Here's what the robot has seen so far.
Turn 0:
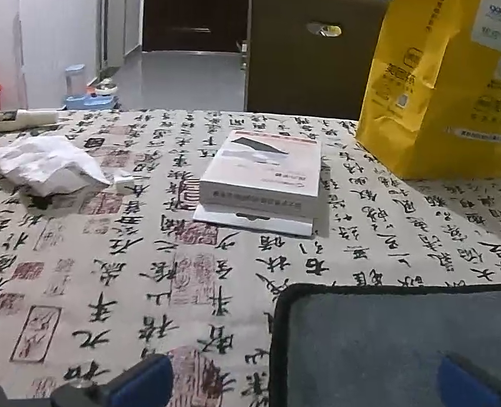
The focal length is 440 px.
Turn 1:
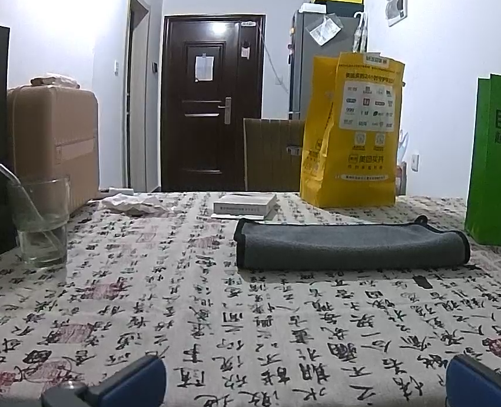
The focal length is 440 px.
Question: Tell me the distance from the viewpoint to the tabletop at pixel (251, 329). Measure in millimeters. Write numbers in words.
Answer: three hundred sixty millimetres

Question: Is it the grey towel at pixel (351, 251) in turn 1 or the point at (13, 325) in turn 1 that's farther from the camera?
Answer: the grey towel at pixel (351, 251) in turn 1

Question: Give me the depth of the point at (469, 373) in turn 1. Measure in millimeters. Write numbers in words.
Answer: one hundred eleven millimetres

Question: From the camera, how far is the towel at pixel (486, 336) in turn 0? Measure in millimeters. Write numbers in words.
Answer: two hundred twenty-nine millimetres

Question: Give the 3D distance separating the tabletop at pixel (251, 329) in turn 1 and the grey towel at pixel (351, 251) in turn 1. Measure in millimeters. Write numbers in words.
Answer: one hundred eighty-nine millimetres

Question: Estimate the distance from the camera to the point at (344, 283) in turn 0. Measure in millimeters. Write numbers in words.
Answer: two hundred eighty-six millimetres

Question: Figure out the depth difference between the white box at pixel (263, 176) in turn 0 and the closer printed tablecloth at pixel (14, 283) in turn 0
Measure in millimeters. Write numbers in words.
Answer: one hundred two millimetres

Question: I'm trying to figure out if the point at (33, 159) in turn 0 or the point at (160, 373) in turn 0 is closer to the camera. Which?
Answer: the point at (160, 373) in turn 0

